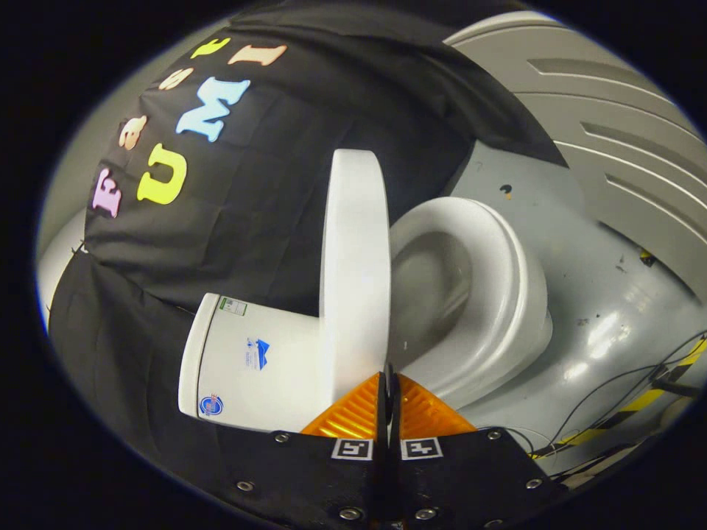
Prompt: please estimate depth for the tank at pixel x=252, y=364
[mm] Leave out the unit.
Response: 403

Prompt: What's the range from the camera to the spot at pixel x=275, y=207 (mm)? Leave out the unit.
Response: 983

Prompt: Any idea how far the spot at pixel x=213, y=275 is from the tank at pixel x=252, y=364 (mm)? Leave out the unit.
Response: 813

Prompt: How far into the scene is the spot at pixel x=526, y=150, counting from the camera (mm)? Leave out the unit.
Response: 613

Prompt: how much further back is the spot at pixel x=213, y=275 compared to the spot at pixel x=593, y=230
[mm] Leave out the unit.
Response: 701

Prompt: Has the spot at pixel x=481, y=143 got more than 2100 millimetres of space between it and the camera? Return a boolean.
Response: false

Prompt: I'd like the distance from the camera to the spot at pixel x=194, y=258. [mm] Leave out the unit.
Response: 983

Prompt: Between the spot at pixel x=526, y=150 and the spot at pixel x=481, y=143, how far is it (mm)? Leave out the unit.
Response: 304

